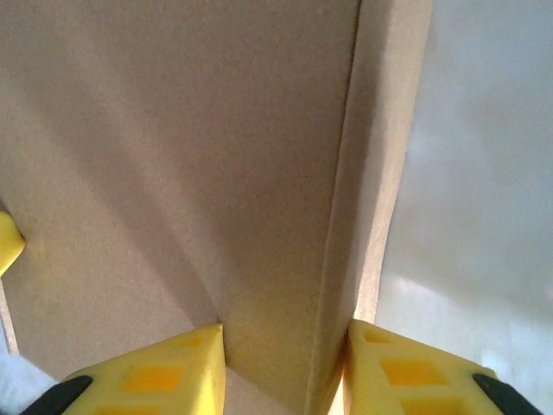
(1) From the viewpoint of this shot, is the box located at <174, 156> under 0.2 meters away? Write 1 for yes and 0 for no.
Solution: 1
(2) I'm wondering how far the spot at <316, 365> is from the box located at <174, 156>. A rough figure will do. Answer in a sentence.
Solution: A string stretched from the box located at <174, 156> to the spot at <316, 365> would measure 0.05 meters.
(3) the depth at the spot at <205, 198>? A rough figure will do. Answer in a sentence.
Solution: The estimated depth of the spot at <205, 198> from the camera is 0.07 meters.
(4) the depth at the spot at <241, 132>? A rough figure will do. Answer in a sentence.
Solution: The distance between the lens and the spot at <241, 132> is 0.07 meters.
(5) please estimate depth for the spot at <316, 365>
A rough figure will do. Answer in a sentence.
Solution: Looking through the camera, the spot at <316, 365> is about 0.07 meters away.
